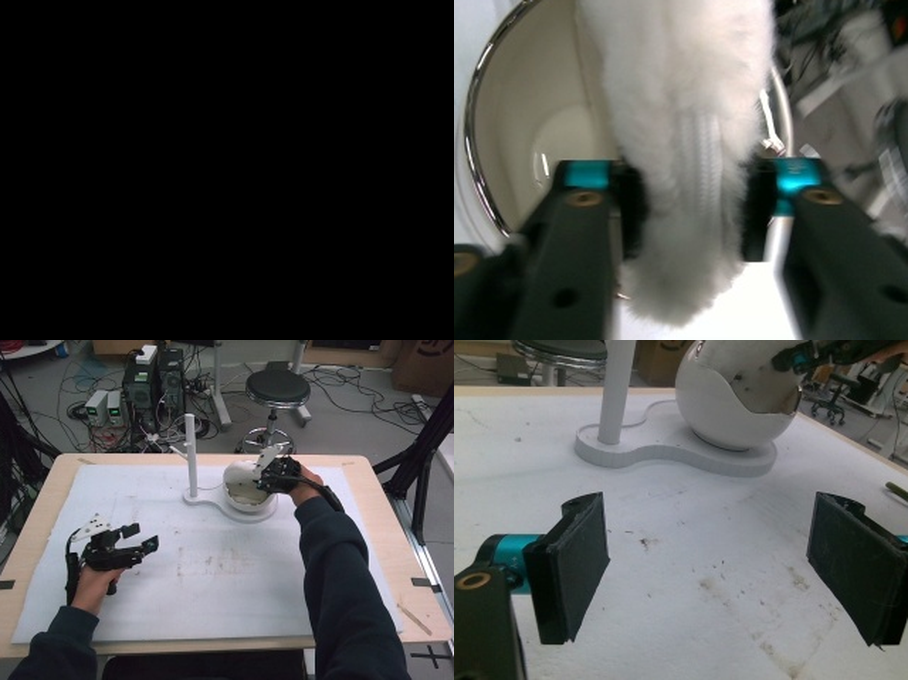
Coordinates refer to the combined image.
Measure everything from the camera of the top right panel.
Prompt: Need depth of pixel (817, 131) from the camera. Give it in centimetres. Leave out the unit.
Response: 162.6

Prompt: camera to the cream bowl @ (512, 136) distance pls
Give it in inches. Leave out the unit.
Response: 6.2

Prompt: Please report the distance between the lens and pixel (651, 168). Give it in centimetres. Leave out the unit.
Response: 9.3

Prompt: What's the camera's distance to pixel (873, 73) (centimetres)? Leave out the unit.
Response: 205.7

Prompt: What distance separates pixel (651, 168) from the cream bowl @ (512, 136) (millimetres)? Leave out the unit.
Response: 99

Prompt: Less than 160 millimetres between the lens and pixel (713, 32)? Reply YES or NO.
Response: YES

